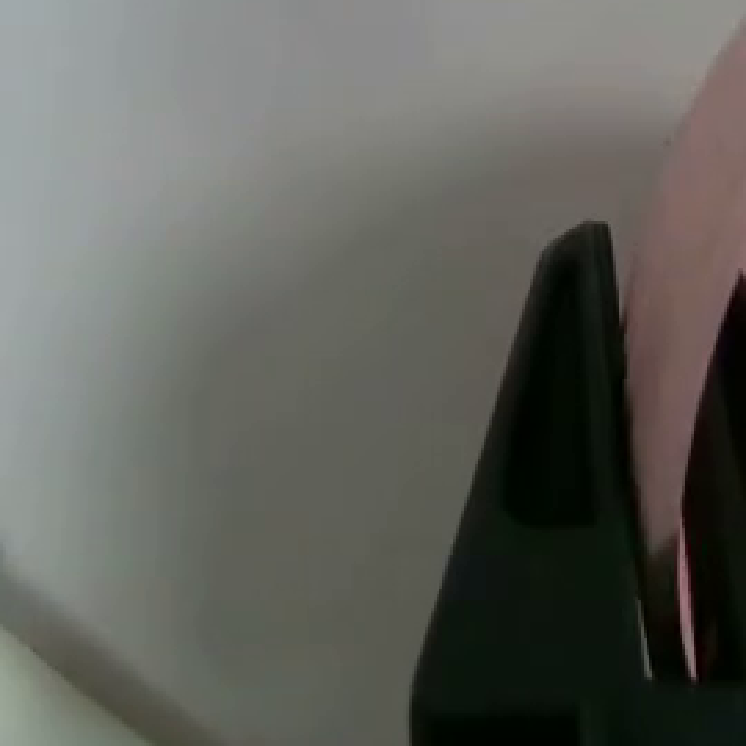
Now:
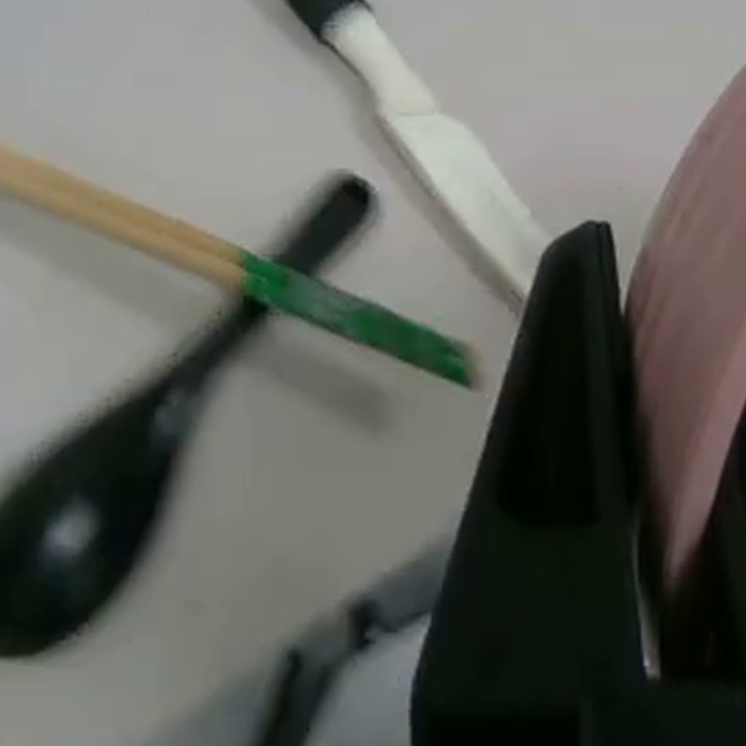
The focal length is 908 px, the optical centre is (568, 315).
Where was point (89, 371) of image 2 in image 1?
out of view
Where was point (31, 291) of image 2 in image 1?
out of view
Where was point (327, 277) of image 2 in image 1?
out of view
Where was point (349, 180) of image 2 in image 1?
out of view
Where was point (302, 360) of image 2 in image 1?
out of view
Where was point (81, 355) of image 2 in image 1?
out of view
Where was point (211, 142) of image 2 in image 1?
out of view
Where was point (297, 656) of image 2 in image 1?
out of view
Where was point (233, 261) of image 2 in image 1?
out of view
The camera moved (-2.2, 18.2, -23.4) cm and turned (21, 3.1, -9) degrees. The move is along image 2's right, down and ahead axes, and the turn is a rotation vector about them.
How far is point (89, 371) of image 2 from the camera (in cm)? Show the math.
In image 1: out of view, so can't triangulate
Depth by eye ≈ 25.3 cm
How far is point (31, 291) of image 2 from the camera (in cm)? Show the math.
In image 1: out of view, so can't triangulate
Depth by eye ≈ 25.8 cm
